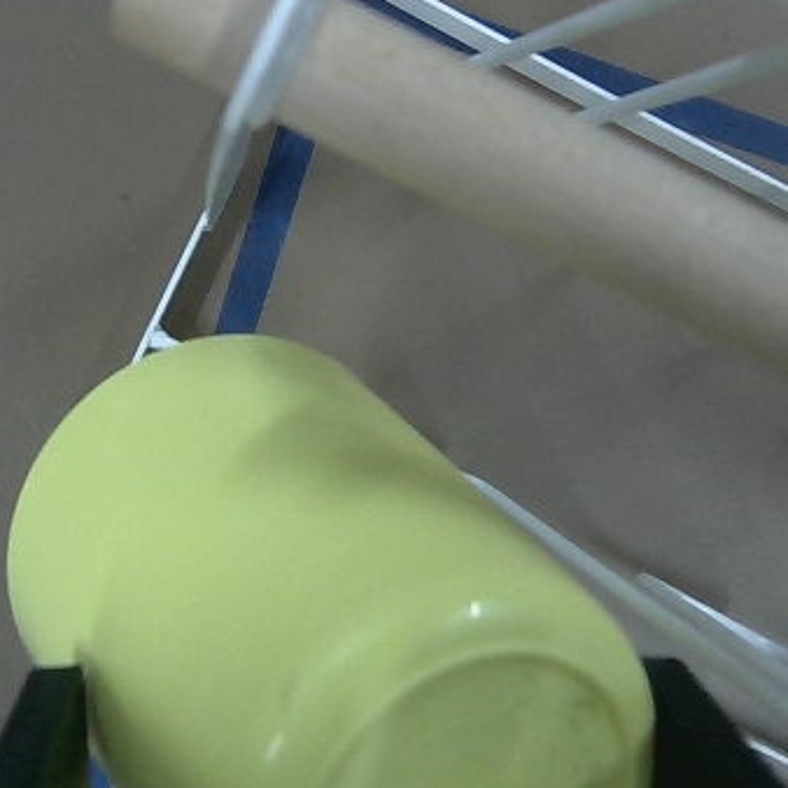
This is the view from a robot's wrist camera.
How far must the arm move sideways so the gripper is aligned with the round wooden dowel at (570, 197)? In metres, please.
0.017 metres to the right
